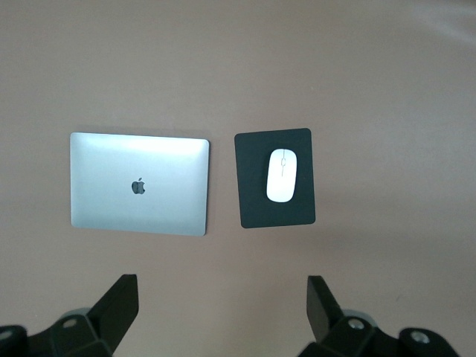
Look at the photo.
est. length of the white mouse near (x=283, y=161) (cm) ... 11.3
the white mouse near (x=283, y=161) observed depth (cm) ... 59.6
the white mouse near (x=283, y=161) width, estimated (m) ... 0.059
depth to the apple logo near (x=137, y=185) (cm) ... 62.8
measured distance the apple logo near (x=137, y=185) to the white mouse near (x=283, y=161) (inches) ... 12.5
